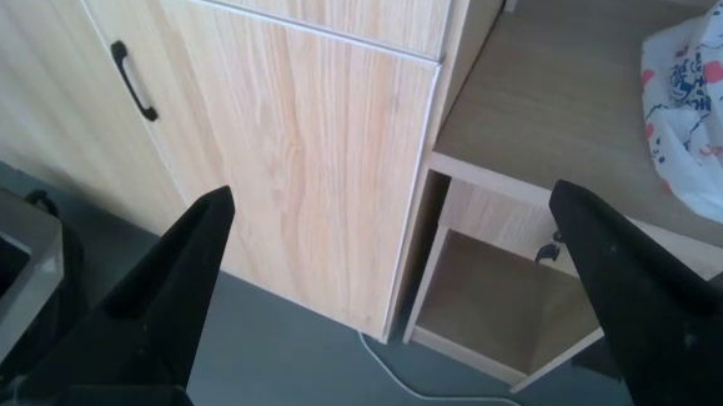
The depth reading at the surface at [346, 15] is 361 mm.
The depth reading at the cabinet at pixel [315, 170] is 540 mm.
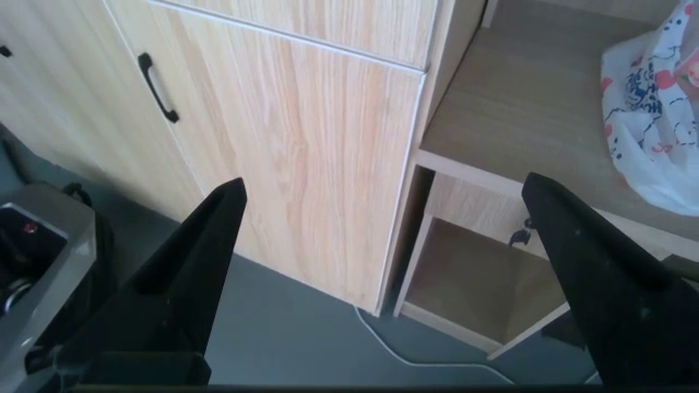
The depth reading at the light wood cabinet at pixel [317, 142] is 500 mm.
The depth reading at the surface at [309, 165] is 546 mm.
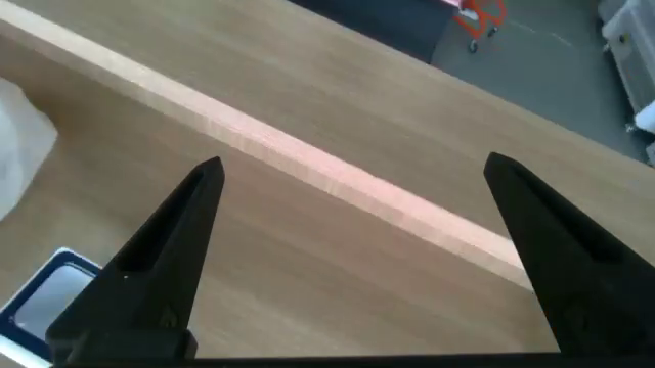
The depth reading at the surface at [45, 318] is 334 mm.
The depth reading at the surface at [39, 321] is 332 mm.
